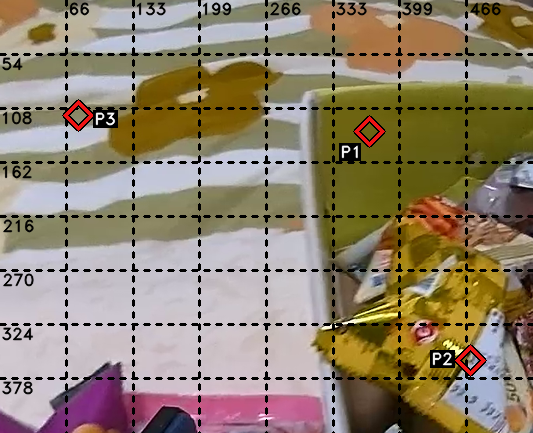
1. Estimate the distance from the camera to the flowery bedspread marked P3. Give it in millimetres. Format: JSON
{"value_mm": 801}
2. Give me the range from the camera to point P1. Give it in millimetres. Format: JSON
{"value_mm": 306}
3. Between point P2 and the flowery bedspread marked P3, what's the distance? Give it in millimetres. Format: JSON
{"value_mm": 793}
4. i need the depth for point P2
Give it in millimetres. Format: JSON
{"value_mm": 172}
